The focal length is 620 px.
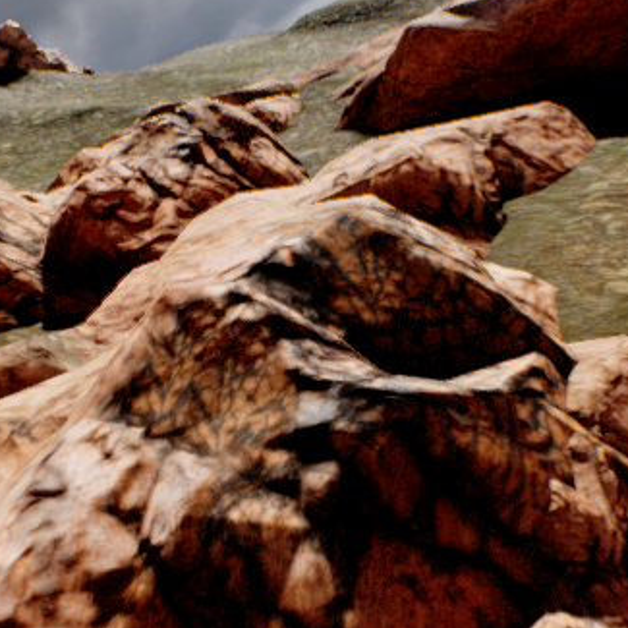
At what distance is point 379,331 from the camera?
466 inches

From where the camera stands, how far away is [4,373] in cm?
1912

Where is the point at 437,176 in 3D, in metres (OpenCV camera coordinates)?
(4.39, -4.99, 24.65)

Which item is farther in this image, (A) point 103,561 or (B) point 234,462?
(B) point 234,462

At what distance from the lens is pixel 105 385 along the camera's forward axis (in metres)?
10.9

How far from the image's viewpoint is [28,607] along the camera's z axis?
703 cm

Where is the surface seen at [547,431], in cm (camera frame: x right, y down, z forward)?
(384, 203, 1094)

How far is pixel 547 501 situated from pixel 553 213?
1795 cm

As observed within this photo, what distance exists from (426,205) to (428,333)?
12990 millimetres

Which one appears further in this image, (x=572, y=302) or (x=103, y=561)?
(x=572, y=302)

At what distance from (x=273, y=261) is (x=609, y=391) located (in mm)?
6863

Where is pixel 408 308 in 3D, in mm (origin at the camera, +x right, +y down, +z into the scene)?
(1710, -57, 12233)

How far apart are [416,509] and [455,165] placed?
19160 millimetres

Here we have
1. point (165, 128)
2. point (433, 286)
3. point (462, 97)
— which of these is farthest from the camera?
point (462, 97)

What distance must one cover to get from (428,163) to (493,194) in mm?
3197

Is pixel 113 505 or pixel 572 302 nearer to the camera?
pixel 113 505

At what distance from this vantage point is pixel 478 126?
2983cm

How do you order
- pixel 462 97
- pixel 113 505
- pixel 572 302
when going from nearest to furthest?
pixel 113 505 → pixel 572 302 → pixel 462 97

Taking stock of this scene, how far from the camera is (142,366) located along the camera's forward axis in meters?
10.7

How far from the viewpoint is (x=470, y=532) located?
935 centimetres

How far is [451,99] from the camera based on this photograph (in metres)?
40.5

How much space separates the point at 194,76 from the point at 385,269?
6696cm

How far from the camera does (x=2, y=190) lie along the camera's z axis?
33131mm
